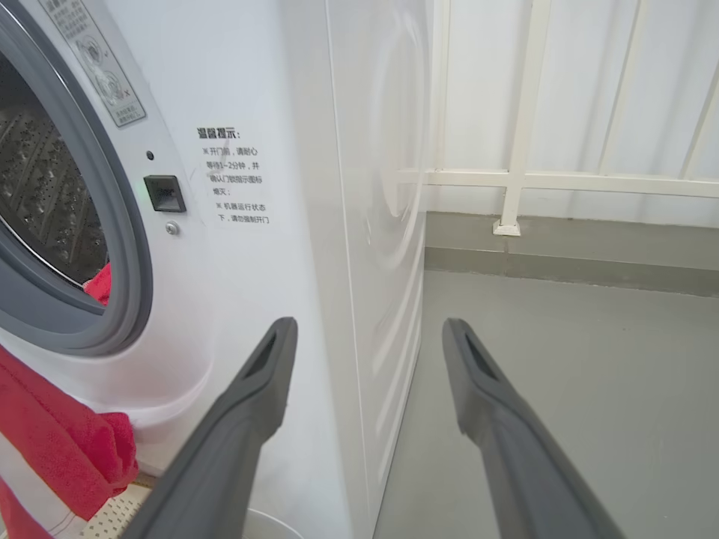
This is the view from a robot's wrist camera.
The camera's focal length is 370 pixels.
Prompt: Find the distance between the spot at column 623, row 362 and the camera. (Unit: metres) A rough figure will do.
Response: approximately 0.73 metres

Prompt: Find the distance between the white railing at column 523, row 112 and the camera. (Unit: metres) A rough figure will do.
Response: approximately 1.00 metres

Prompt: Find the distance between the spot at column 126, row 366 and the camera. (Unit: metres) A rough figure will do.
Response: approximately 0.34 metres

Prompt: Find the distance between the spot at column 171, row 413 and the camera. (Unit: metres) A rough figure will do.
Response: approximately 0.32 metres

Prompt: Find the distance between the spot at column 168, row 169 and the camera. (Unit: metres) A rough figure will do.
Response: approximately 0.22 metres

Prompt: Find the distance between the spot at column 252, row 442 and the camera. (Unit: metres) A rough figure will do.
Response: approximately 0.07 metres

